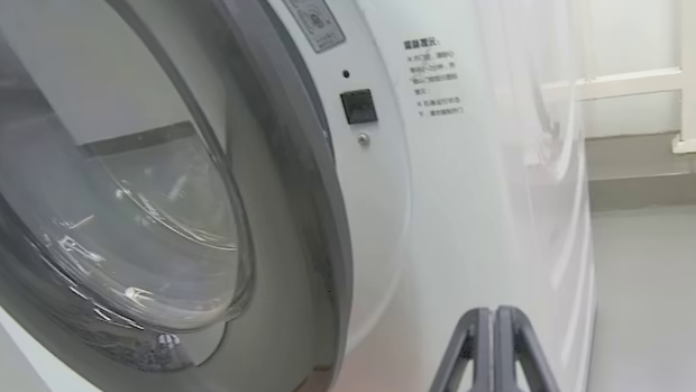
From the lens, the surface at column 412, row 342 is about 47.6 cm away.
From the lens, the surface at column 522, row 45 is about 43.5 cm away.
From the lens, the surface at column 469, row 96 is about 36.4 cm away.
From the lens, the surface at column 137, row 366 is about 58.4 cm away.
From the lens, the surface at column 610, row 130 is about 138.3 cm away.
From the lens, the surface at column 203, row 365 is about 53.9 cm away.
